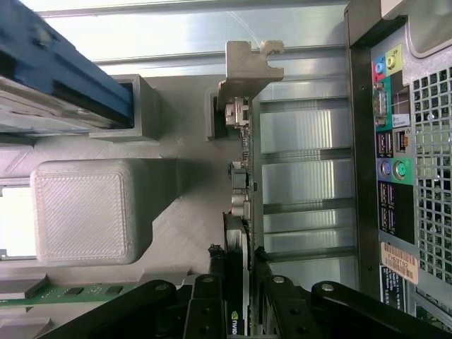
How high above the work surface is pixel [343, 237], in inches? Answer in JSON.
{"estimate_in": 0.0}

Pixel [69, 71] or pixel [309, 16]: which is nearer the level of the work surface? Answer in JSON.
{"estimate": "pixel [309, 16]"}

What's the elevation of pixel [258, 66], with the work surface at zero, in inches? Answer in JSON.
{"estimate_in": 4.4}

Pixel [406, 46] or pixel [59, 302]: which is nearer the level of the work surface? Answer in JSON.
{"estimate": "pixel [59, 302]"}

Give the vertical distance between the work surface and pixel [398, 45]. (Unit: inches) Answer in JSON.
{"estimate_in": 1.9}

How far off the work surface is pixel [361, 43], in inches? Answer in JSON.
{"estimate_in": 1.0}

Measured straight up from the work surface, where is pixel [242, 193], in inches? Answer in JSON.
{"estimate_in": 2.7}

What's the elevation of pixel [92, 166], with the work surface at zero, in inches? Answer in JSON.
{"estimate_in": 5.6}

